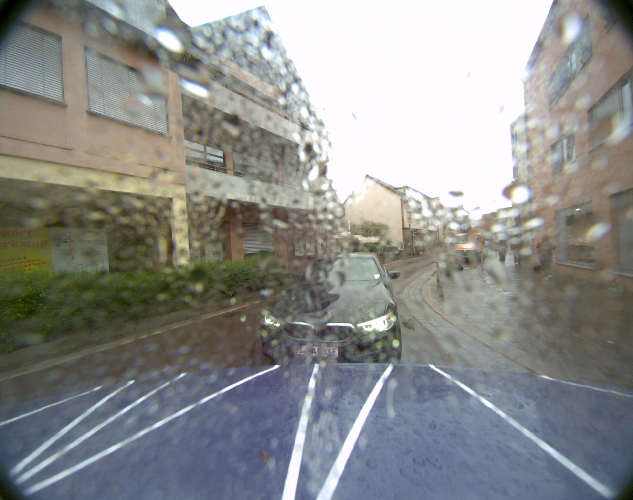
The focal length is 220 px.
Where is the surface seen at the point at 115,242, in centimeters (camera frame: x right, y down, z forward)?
(-752, -39, 824)

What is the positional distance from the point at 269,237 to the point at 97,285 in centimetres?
835

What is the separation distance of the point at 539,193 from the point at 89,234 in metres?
19.0

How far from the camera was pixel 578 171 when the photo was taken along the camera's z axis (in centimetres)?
775

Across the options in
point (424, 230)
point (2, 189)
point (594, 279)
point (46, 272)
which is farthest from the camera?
point (424, 230)

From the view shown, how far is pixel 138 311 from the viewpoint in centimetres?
475

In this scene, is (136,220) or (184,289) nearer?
(184,289)

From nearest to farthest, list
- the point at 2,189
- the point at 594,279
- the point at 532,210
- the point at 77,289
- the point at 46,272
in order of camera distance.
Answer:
the point at 77,289
the point at 2,189
the point at 46,272
the point at 594,279
the point at 532,210

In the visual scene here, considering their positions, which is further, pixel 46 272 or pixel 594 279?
pixel 594 279

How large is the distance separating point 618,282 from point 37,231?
16.4 metres

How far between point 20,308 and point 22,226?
4645mm

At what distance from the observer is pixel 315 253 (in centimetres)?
1466

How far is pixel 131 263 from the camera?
855 centimetres

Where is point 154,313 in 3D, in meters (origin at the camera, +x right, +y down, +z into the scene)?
(-3.74, 1.39, 5.07)

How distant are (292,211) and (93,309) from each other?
897 centimetres

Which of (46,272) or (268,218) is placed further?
(268,218)

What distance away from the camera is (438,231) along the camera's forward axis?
4249cm

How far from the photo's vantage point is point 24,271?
20.3ft

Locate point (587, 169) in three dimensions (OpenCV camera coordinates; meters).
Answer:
(8.79, -2.69, 7.24)

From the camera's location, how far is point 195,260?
936 centimetres

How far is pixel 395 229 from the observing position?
91.4 feet

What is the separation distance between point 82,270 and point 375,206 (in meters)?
27.9

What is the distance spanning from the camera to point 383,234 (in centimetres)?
2893
